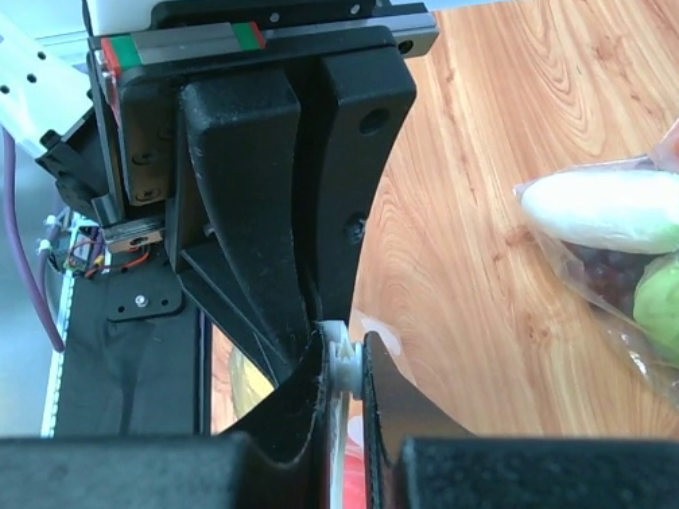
Question: Camera-wise, pixel (652, 28) or pixel (425, 404), which is closer?
Answer: pixel (425, 404)

Question: Camera-wise, pixel (492, 296) or pixel (590, 124), which is closer?
Answer: pixel (492, 296)

Question: Camera-wise, pixel (394, 261) or pixel (111, 73), which is closer?
Answer: pixel (111, 73)

Question: what's the real distance pixel (111, 73) to pixel (590, 124)
Answer in centimetres. Number only.
Answer: 52.3

